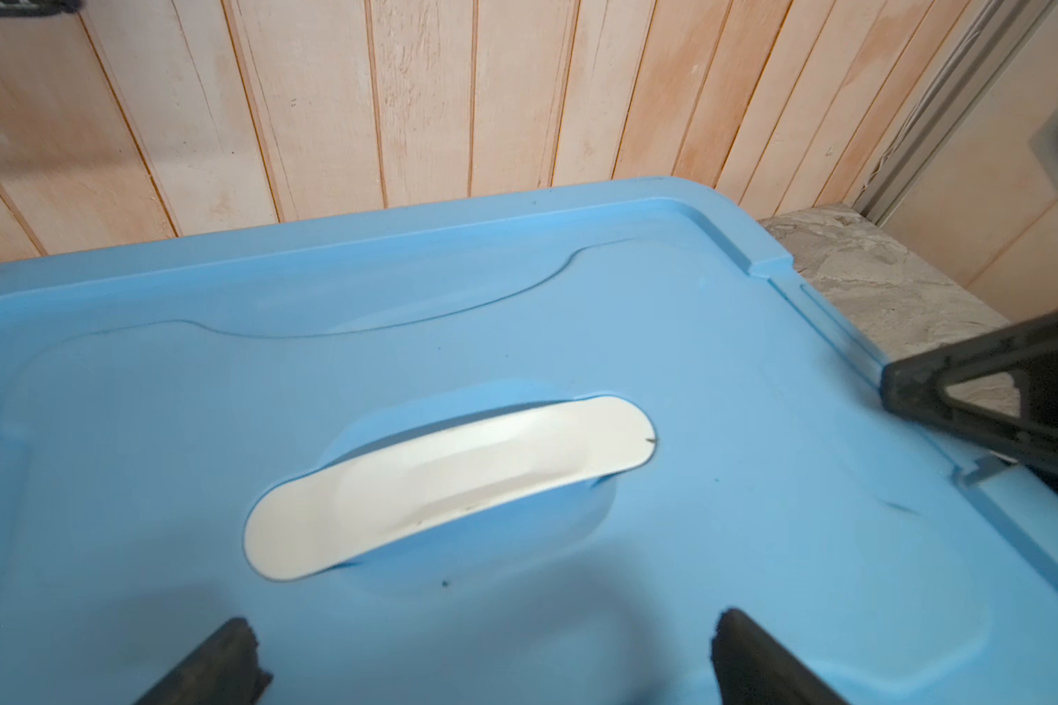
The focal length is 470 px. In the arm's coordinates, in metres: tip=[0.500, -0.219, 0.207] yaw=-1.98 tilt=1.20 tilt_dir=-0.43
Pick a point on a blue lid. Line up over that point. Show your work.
Blue lid: at (75, 406)
Going straight down, the gripper lands at: (475, 659)
Gap right in the picture ≈ -0.116 m
Gap up in the picture ≈ 0.060 m
Picture right, in the arm's axes = (cos(yaw), sin(yaw)) = (cos(-1.98), sin(-1.98)) = (-0.398, -0.917)
Picture up, in the arm's axes = (-sin(yaw), cos(yaw)) = (0.917, -0.398)
Move = gap right × picture right + gap up × picture up = -0.116 × (-0.398, -0.917) + 0.060 × (0.917, -0.398) = (0.101, 0.082) m
Target = tip + move = (0.500, -0.219) + (0.101, 0.082) = (0.601, -0.137) m
Distance to move = √(0.101² + 0.082²) = 0.130 m
Lined up before moving (within 0.02 m)? 0.130 ≥ 0.02, so no
